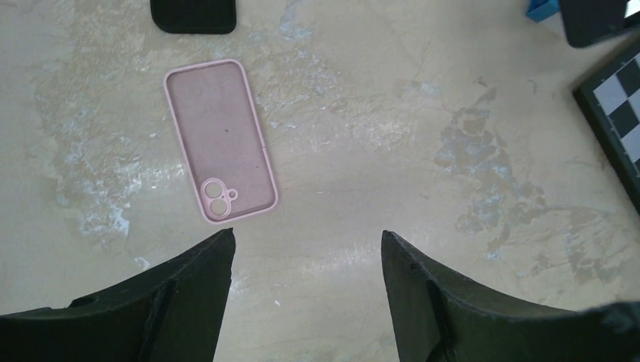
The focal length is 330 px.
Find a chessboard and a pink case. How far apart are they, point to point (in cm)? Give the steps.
Chessboard: at (607, 94), depth ≈ 38.3 cm
Pink case: at (207, 90), depth ≈ 31.5 cm
Difference across the image ≈ 45.2 cm
Depth difference = 38.3 − 31.5 = 6.8 cm
Distance = √(difference across the image² + depth difference²) = √(45.2² + 6.8²) = 45.7 cm
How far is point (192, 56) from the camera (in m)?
0.31
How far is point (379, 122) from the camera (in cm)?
35.0
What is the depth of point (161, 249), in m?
0.32
